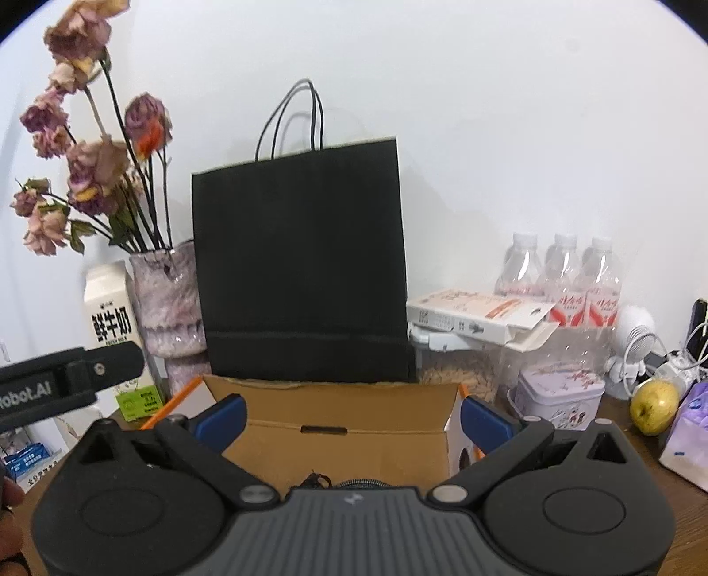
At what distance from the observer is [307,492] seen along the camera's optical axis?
55 mm

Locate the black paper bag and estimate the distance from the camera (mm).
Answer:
[301, 265], 345 mm

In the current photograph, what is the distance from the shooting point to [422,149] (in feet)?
1.263

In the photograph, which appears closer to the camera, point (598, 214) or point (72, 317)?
point (598, 214)

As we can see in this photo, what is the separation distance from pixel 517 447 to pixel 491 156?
413 mm

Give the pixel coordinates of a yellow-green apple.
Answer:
[655,407]

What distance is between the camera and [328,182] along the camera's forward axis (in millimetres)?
310

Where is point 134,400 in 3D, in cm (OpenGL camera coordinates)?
(-33.4, -12.3, -40.7)

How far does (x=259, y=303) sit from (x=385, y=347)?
152mm

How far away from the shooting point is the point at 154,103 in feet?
0.796

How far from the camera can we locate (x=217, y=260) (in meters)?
0.363

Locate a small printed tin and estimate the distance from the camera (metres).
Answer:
(559,394), 0.313 metres

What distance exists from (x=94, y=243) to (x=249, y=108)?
17.29 inches

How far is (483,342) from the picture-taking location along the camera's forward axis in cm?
33.0

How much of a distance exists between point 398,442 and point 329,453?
0.080 meters

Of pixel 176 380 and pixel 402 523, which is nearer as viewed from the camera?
pixel 402 523

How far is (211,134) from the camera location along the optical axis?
0.417m

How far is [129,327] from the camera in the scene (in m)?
0.385

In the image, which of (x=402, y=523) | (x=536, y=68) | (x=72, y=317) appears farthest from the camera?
(x=72, y=317)

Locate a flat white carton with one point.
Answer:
(478, 317)

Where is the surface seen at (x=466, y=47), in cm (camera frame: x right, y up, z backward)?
(15.4, 37.7, -31.8)
